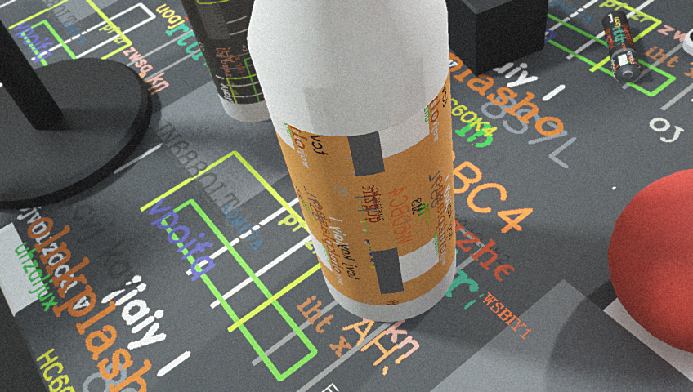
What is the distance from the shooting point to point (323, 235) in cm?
25.5

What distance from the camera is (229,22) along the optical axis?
33.7 cm

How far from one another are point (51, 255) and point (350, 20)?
9.83 inches

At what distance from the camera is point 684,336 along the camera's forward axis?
23.3cm

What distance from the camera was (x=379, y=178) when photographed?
0.216 m

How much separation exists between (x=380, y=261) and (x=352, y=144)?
0.068m

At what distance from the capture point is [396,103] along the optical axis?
0.637 feet

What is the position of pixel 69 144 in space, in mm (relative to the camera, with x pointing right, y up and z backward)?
(-166, 31, -384)

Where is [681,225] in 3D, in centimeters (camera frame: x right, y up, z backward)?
(11.9, -1.1, -22.8)

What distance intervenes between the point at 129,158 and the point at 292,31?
238mm

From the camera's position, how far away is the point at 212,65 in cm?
36.7

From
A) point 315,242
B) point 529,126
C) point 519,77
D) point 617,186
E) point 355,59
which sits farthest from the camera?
point 519,77

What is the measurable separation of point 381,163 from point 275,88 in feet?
0.139

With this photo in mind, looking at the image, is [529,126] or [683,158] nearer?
[683,158]

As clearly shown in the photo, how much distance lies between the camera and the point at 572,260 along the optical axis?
29.8cm

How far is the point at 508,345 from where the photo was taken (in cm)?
27.7

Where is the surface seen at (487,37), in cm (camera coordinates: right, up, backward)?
(8.1, 9.1, -36.8)

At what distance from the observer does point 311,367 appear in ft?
0.932

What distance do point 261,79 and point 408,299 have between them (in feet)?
0.405

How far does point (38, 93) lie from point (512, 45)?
11.15 inches

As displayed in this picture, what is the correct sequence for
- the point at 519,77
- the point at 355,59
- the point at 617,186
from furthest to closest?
the point at 519,77, the point at 617,186, the point at 355,59

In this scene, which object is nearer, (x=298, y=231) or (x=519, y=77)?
(x=298, y=231)

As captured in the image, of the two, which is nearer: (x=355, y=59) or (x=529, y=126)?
(x=355, y=59)
